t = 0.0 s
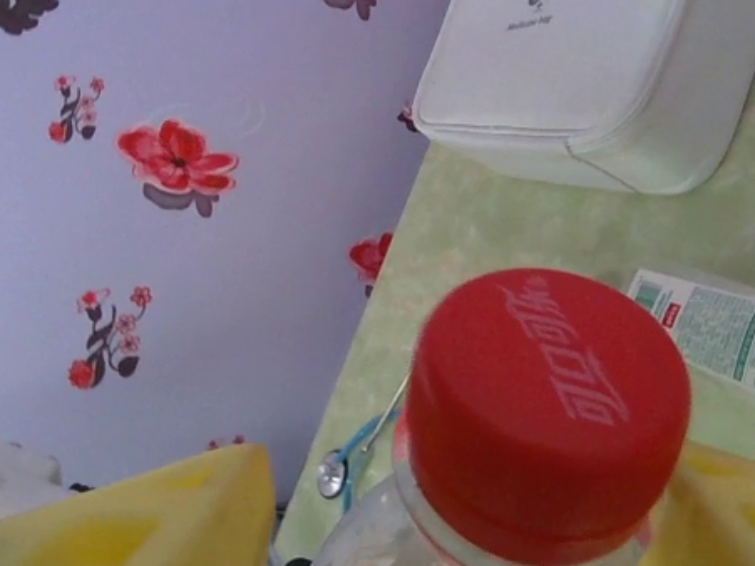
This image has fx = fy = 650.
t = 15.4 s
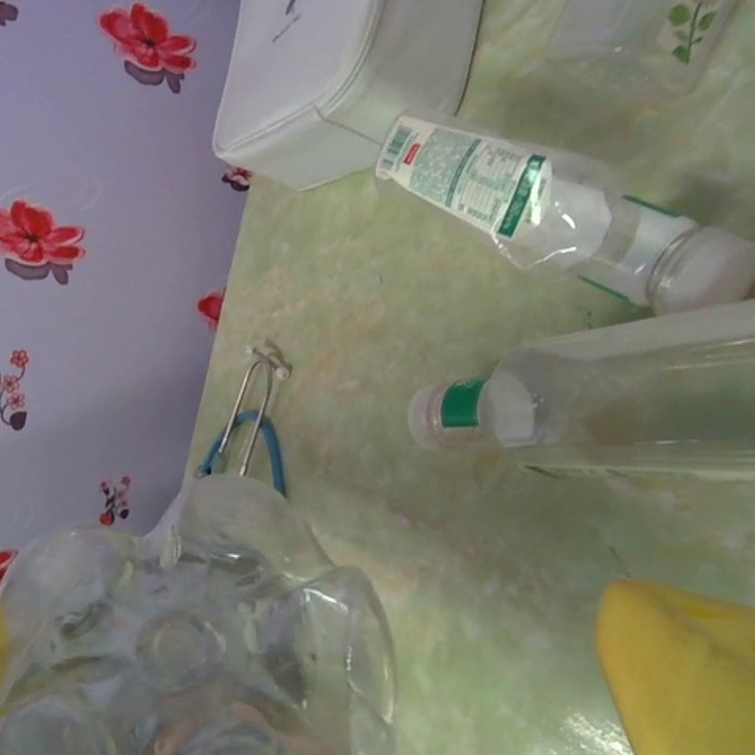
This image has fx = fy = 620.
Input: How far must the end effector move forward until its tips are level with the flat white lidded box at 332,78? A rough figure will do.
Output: 39 centimeters.
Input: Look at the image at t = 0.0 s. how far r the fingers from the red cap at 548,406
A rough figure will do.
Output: 3 centimeters.
